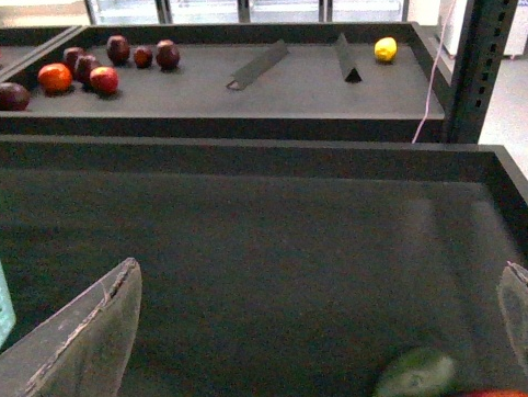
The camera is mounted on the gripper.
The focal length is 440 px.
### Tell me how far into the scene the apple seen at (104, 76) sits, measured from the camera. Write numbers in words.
one hundred twenty centimetres

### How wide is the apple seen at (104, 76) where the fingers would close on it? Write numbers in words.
eight centimetres

